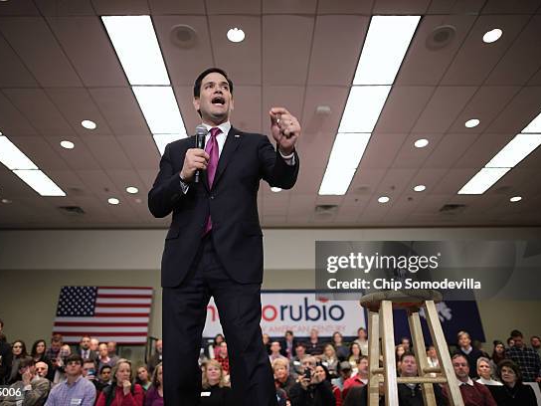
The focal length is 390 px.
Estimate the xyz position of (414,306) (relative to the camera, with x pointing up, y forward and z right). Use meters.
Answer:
(-0.58, 2.21, 0.80)

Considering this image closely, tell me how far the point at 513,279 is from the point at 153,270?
26.8ft

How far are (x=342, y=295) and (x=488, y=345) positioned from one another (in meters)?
3.36

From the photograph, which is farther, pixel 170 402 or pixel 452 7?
pixel 452 7

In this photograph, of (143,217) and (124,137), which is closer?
(124,137)

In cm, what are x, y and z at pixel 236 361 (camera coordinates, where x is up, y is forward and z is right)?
(-43, 105, -9)

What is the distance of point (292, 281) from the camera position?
9.21 meters

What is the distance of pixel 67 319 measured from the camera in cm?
857

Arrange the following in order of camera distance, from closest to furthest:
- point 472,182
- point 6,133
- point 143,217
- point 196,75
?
point 196,75 < point 6,133 < point 472,182 < point 143,217

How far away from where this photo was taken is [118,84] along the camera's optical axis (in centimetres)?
477

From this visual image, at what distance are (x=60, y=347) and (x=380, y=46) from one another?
7430 millimetres

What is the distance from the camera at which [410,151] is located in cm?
642

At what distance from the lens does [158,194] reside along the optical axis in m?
1.22

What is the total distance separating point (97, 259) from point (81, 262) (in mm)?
395

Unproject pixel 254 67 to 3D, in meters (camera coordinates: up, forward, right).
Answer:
(1.58, 4.57, -0.19)

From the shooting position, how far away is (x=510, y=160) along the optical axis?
22.0 feet

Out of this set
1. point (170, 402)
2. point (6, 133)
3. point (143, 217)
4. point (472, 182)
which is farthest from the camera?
point (143, 217)

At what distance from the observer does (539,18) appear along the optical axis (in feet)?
13.1

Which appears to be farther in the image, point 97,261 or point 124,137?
point 97,261

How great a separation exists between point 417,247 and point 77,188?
7539 mm

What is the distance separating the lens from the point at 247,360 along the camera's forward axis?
104 cm

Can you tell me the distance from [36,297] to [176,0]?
7996 millimetres

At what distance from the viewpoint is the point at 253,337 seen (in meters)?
1.06
